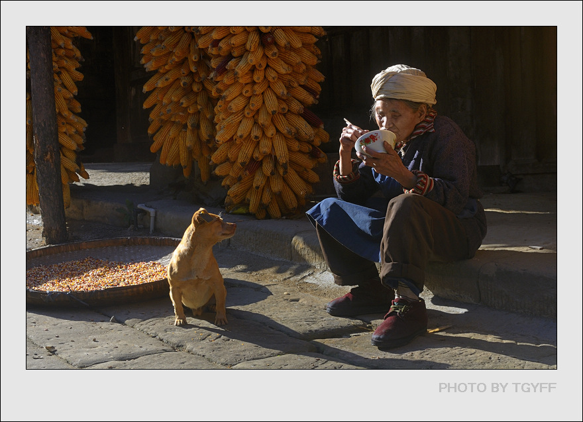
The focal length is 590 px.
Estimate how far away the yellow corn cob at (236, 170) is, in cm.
459.4
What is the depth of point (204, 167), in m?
5.266
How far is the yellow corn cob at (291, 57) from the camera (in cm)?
431.2
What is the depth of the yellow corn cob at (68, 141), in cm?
529.7
